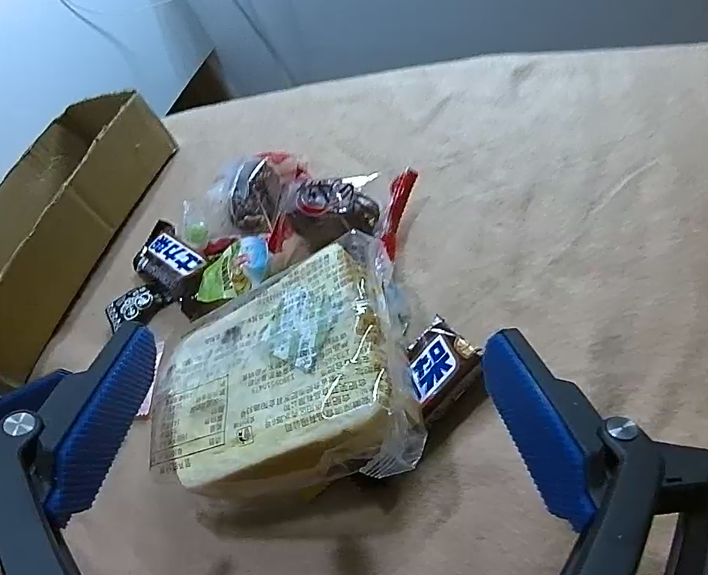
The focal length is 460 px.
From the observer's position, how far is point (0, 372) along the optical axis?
0.25m

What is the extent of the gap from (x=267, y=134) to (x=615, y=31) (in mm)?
594

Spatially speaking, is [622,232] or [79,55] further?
[79,55]

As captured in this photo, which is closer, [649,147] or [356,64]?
[649,147]

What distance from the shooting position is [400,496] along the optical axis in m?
0.17

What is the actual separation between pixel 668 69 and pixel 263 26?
699 millimetres

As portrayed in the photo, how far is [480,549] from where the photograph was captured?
0.492ft

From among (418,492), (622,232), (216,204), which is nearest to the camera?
(418,492)

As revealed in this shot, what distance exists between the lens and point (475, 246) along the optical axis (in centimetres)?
22.0

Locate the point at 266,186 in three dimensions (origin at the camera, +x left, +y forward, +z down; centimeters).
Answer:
(5.2, 26.7, -6.0)

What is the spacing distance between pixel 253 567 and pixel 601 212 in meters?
0.23

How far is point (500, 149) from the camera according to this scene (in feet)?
0.80

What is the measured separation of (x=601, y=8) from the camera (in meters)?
0.53

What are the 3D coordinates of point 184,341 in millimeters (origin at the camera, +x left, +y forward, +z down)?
(78, 204, 27)

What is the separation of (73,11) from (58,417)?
2.243 ft

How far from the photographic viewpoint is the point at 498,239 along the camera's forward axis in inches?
8.54

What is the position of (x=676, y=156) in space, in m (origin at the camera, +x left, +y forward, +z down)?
(-0.174, 0.195, -0.060)

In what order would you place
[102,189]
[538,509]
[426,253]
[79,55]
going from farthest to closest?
[79,55], [102,189], [426,253], [538,509]

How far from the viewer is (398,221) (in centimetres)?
23.1

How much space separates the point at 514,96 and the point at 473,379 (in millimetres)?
181

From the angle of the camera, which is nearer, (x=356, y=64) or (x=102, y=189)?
(x=102, y=189)

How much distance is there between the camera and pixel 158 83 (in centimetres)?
67.2

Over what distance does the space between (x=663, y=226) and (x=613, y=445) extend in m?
0.16
